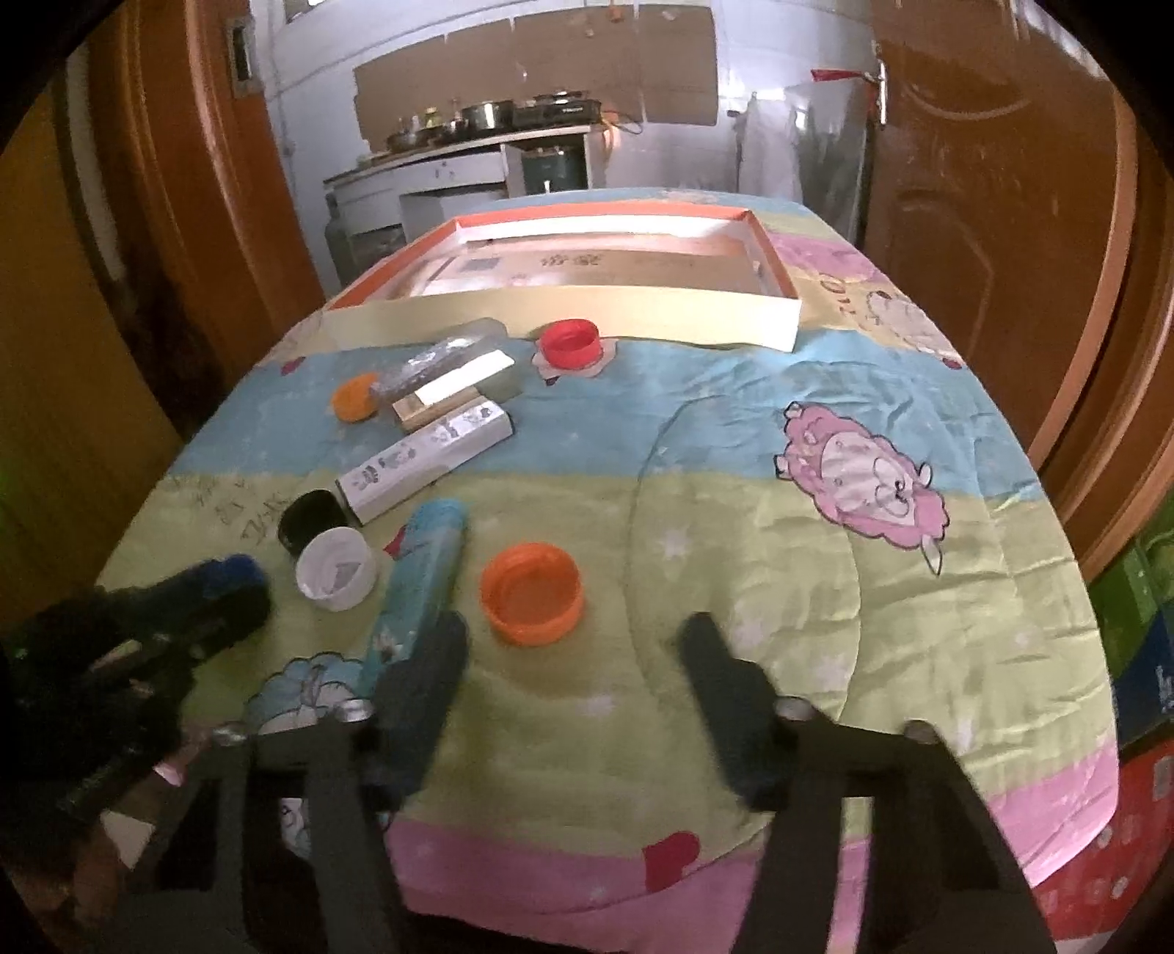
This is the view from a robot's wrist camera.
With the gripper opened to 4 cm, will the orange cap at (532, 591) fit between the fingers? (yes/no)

Yes

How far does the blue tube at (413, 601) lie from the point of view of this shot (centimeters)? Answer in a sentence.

The camera is 13 cm from the blue tube at (413, 601).

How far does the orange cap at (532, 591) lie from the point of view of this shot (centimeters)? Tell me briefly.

Maybe 13 cm.

